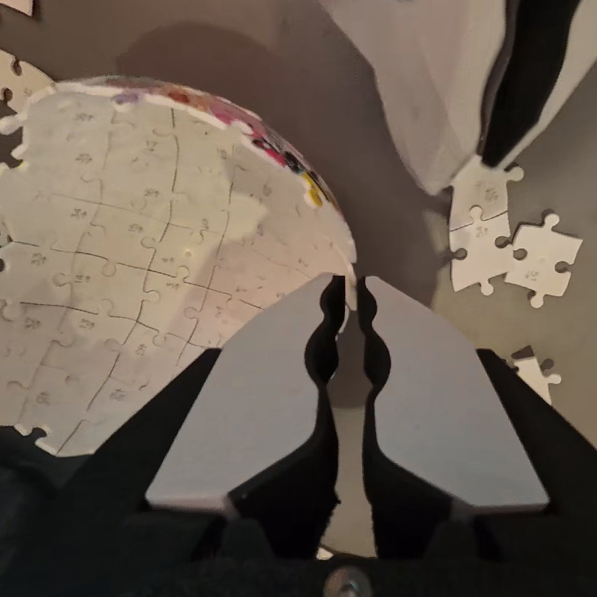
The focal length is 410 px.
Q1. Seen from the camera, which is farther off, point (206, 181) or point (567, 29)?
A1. Point (206, 181), it's more distant.

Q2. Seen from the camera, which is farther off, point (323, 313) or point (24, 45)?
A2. Point (24, 45), it's more distant.

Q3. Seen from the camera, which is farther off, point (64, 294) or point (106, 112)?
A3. Point (64, 294), it's more distant.

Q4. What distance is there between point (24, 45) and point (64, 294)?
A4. Approximately 115 millimetres.

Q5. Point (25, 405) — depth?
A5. Maybe 159 millimetres.

